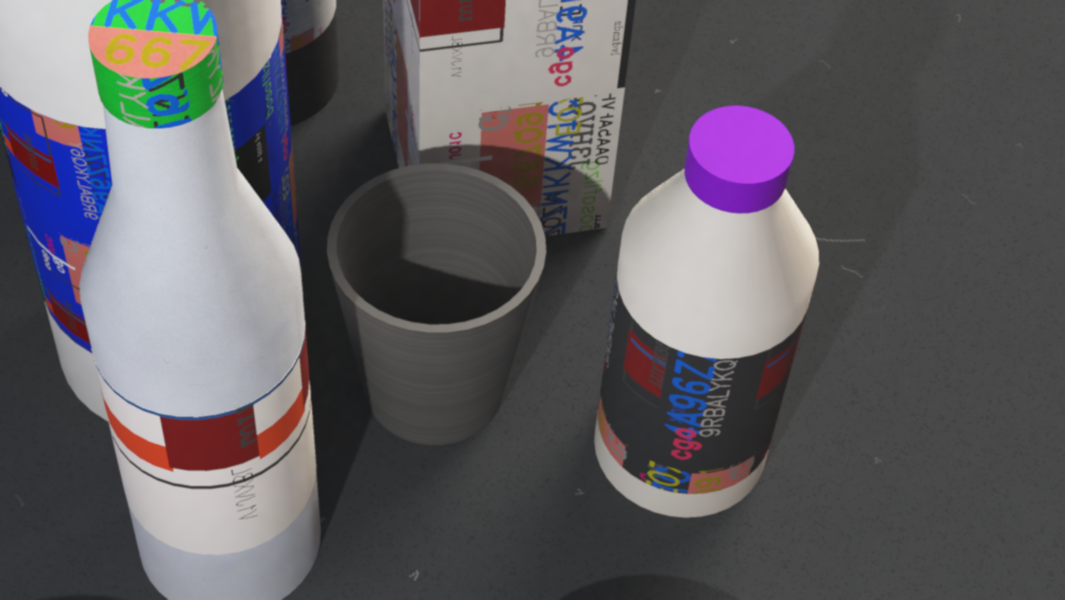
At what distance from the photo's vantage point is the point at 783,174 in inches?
20.51

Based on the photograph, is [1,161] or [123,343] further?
[1,161]

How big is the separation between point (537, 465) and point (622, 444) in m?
0.039

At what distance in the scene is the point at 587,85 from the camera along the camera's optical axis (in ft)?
2.100

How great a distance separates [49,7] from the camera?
481 millimetres

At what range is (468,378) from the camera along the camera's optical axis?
1.981ft

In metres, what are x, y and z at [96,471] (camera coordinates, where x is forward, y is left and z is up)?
(0.628, 0.148, -0.058)

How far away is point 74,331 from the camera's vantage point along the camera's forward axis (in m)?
0.605

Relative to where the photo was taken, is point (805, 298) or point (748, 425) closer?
point (805, 298)

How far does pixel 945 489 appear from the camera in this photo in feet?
2.102

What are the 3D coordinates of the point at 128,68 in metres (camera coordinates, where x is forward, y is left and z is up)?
(0.425, 0.093, 0.053)

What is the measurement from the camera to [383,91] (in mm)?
744

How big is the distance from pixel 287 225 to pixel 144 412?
109mm

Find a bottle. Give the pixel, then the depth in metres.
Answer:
[196, 322], 0.481 metres

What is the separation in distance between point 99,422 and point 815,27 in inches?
13.50

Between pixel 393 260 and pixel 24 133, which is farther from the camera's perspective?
pixel 393 260

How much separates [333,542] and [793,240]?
0.188 metres

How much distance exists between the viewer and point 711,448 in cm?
59.5
